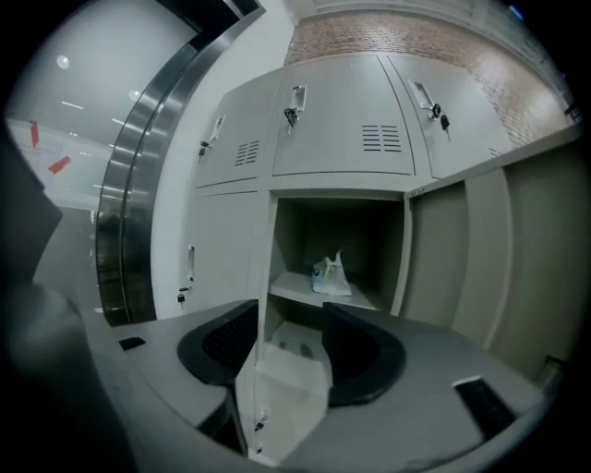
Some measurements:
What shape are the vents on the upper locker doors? Narrow horizontal slots
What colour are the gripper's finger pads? The finger pads are black.
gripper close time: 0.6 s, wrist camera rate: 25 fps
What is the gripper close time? The gripper close time is 0.6 s.
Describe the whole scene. A gripper with two dark pads faces a bank of pale grey metal lockers, several with keys hanging from their locks. One locker is open, with a small white plastic bag on its shelf. There is a shiny metal frame to the left and a brick wall above.
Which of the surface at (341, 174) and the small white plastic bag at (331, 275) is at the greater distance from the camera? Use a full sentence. Comparing the small white plastic bag at (331, 275) and the surface at (341, 174), the more distant object is the small white plastic bag at (331, 275).
